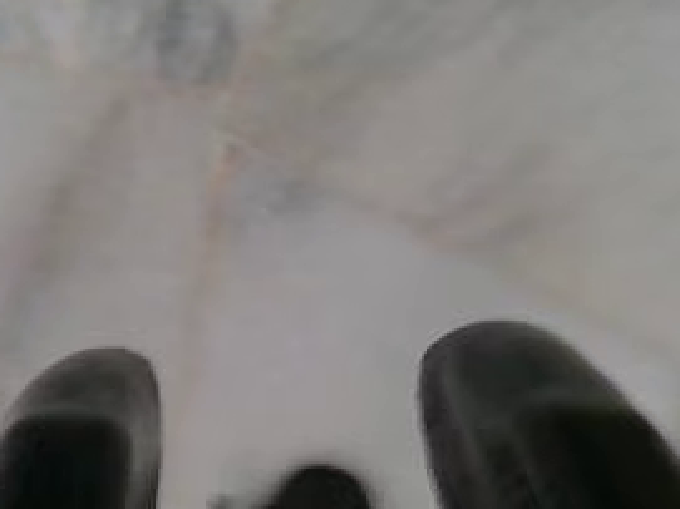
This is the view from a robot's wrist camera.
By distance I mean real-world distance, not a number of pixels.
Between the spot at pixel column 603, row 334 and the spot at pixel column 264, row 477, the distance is 0.223 meters.
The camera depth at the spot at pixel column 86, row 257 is 0.621 meters.
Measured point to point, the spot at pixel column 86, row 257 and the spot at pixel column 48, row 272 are 0.026 meters apart.
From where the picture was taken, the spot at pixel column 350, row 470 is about 0.627 meters away.
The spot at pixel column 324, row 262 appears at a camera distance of 0.631 meters.
